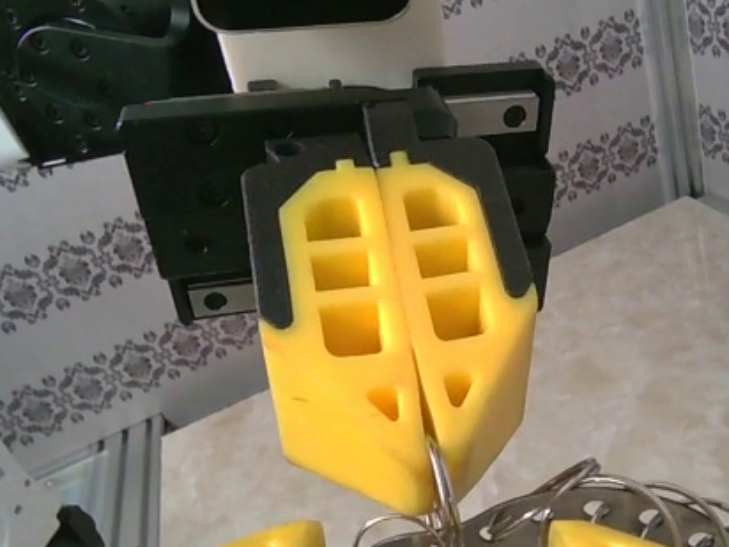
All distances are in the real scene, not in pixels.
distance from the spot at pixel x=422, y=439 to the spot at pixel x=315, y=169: 0.06m
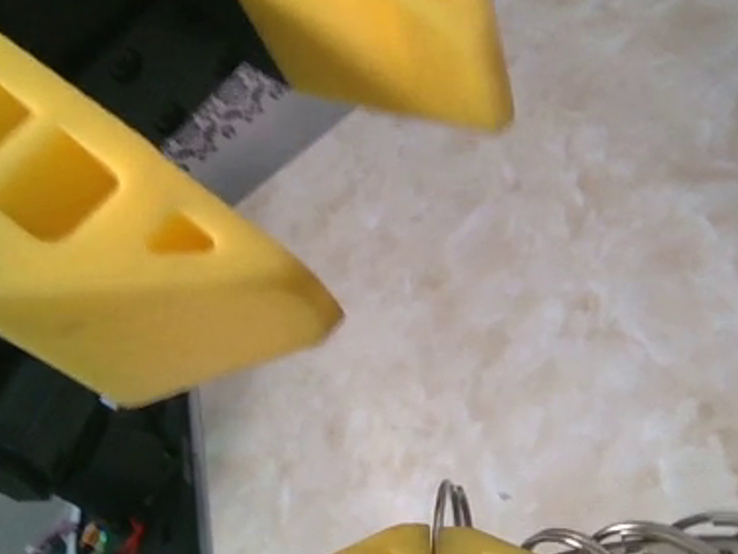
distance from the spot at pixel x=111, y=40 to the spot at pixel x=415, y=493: 0.31m
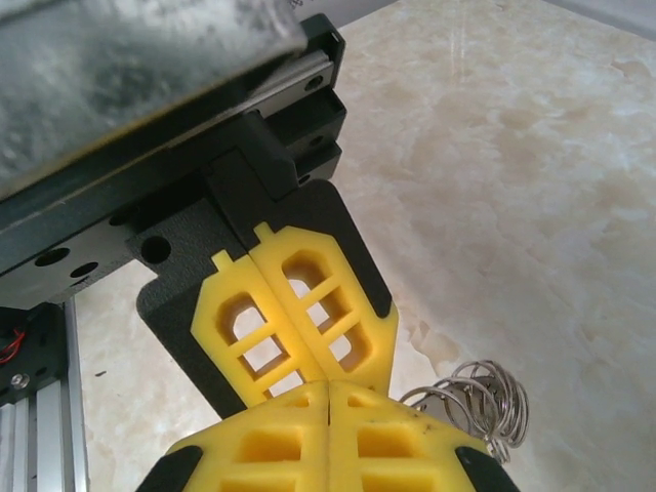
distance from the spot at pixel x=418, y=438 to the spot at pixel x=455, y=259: 0.30m
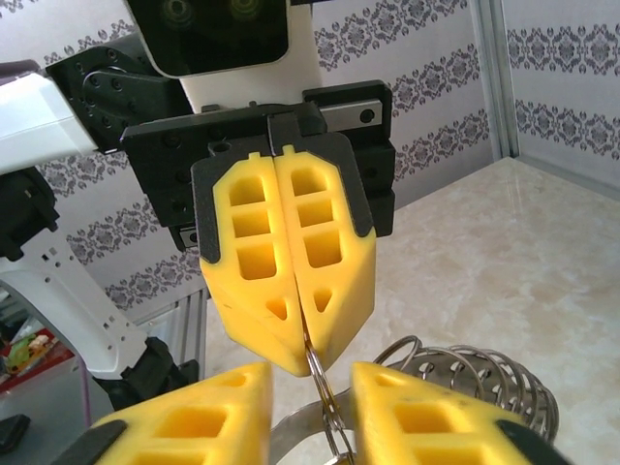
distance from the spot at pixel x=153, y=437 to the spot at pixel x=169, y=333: 0.76m
